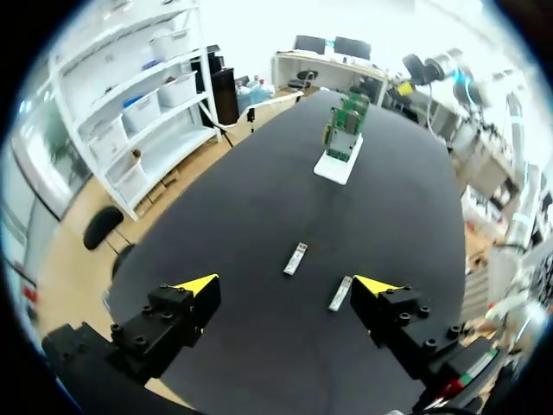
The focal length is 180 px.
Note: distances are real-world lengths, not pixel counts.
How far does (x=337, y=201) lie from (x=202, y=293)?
32.2 cm

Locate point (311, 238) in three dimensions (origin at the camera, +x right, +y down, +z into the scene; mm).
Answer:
(46, 46, 312)

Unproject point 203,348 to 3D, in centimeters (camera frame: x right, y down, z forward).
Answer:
(-12.3, 20.7, 19.5)

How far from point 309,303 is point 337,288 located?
0.163 feet

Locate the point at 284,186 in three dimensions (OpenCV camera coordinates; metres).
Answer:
(-0.001, -0.053, 0.379)

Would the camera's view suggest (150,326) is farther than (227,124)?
No

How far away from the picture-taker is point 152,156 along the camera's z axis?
1.34 meters

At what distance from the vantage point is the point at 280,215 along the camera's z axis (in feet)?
1.11

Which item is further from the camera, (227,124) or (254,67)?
(254,67)

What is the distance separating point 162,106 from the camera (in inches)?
42.69

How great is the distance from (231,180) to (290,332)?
322mm

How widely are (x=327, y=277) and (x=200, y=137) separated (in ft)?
5.68

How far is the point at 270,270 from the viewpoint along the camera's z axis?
27.8 centimetres

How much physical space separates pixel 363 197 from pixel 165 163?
1568 mm

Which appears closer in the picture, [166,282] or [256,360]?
[256,360]

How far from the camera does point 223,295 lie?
0.25 metres

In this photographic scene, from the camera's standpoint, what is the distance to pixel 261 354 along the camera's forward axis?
0.20 m

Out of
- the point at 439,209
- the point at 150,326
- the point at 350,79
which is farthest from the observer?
the point at 350,79

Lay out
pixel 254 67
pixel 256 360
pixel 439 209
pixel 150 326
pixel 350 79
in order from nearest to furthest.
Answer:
pixel 150 326 < pixel 256 360 < pixel 439 209 < pixel 254 67 < pixel 350 79

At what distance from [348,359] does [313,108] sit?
0.76 meters

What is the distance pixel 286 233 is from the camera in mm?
317

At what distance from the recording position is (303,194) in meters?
0.37

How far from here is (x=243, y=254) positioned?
0.29 metres
